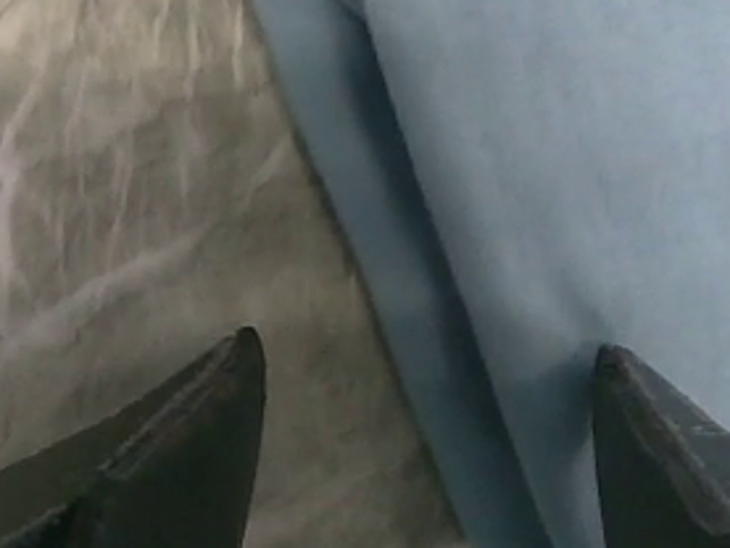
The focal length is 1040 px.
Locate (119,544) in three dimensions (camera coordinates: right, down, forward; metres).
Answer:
(-0.021, 0.023, 0.091)

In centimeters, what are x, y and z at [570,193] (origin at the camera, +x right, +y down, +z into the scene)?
(3.0, -1.2, 15.0)

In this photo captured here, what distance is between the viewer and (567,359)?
155 millimetres

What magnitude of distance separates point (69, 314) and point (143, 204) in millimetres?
18

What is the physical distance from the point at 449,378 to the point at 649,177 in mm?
46

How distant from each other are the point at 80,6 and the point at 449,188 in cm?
5.6

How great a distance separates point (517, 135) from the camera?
147 millimetres

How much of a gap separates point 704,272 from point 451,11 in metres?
0.056

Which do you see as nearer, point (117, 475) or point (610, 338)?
point (117, 475)

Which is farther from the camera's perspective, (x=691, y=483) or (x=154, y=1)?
(x=154, y=1)

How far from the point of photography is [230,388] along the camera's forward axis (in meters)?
0.130

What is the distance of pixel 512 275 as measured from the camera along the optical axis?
15.1cm

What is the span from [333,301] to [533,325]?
31mm

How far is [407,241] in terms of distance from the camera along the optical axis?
6.40 inches

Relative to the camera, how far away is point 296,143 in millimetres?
157

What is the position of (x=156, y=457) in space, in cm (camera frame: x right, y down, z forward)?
(-2.0, 1.7, 10.2)

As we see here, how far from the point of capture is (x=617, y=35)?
14.8 cm

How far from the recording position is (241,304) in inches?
6.12

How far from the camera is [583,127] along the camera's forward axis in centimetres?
14.9

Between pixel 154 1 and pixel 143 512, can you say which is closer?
pixel 143 512
